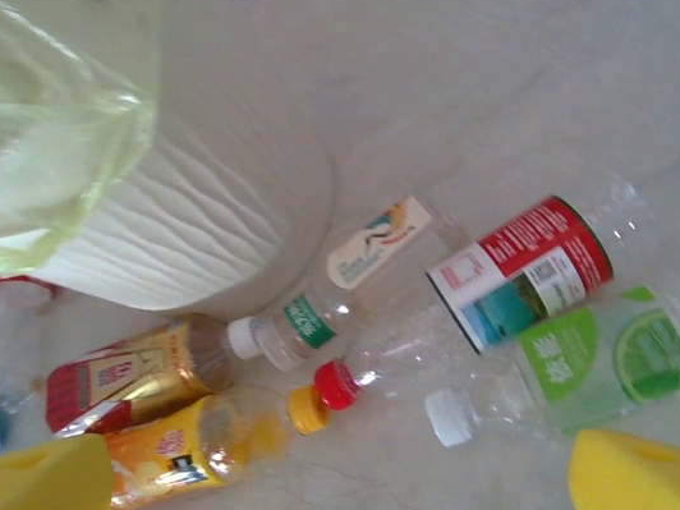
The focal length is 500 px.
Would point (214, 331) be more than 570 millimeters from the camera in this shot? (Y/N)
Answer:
N
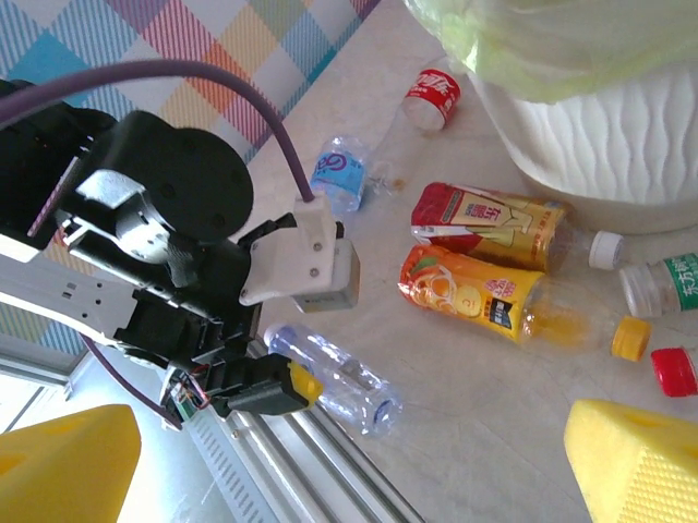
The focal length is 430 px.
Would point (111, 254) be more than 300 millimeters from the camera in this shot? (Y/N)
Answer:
N
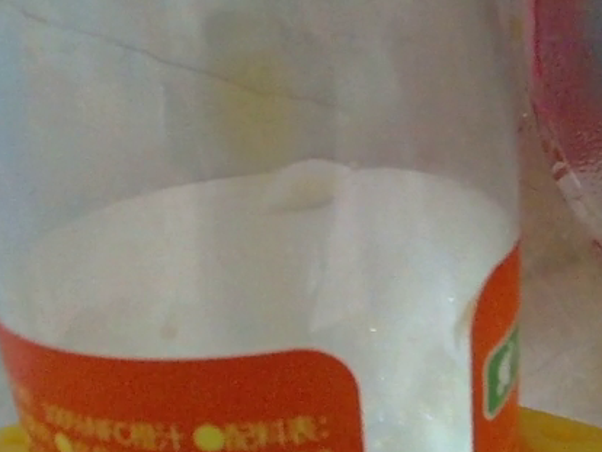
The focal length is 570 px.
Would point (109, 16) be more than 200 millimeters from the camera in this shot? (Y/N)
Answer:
N
